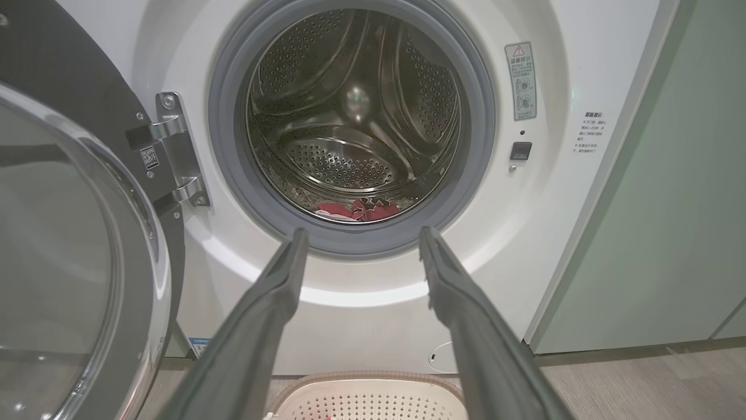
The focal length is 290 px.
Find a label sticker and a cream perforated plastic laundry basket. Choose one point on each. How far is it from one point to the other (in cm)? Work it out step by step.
Label sticker: pixel (519, 54), depth ≈ 29.4 cm
Cream perforated plastic laundry basket: pixel (351, 395), depth ≈ 45.1 cm
Gap across the image ≈ 49.8 cm
Depth gap = 45.1 - 29.4 = 15.7 cm
Total distance = √(gap across the image² + depth gap²) = √(49.8² + 15.7²) = 52.2 cm
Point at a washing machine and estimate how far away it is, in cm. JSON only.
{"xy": [356, 120], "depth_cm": 39.4}
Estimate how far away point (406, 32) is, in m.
0.31
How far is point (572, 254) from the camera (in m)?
0.41
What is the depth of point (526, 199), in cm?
37.3
